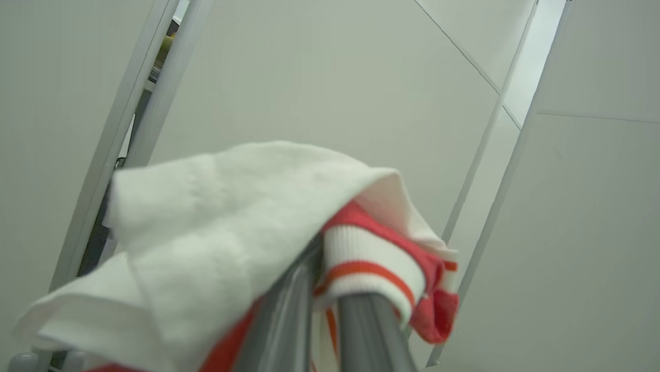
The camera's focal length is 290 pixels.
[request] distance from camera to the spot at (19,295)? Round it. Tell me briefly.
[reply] Measured from the camera, the spot at (19,295) is 0.42 meters away.
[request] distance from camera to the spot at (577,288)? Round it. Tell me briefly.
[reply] Measured from the camera, the spot at (577,288) is 0.72 meters away.
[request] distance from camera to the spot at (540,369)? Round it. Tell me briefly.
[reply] Measured from the camera, the spot at (540,369) is 0.73 meters away.
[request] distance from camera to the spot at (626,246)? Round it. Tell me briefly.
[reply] Measured from the camera, the spot at (626,246) is 0.66 meters away.
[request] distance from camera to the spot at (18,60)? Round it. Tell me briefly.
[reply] Measured from the camera, the spot at (18,60) is 0.36 meters away.
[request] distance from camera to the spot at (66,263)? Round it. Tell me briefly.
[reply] Measured from the camera, the spot at (66,263) is 0.45 meters away.
